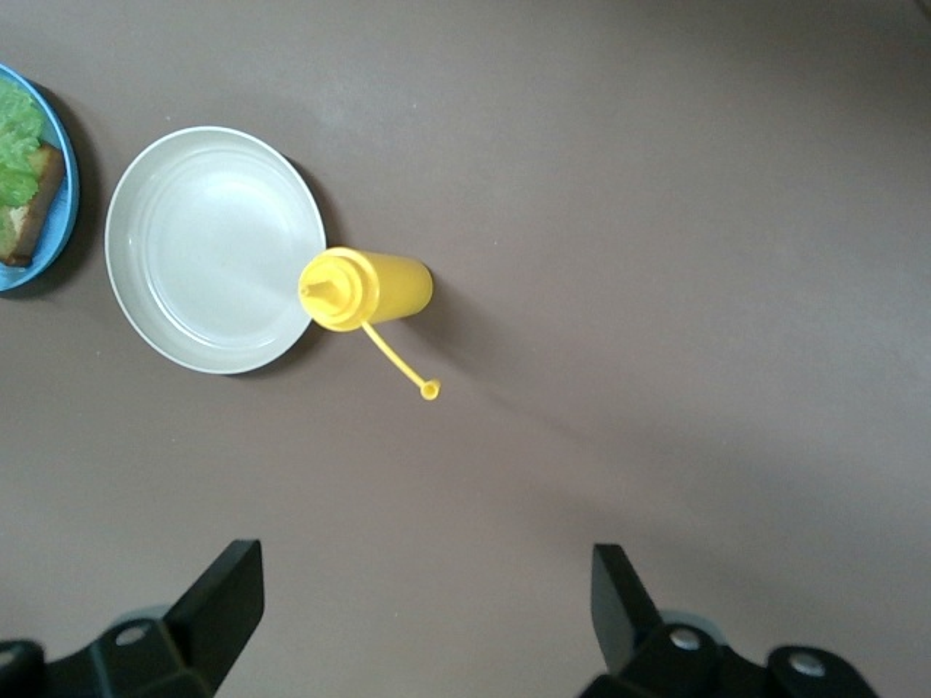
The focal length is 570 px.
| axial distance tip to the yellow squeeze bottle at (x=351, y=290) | 15.4 cm |
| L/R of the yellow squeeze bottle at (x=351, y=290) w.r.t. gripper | left |
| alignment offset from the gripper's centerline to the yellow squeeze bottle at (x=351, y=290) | left 5.2 cm, up 7.6 cm |
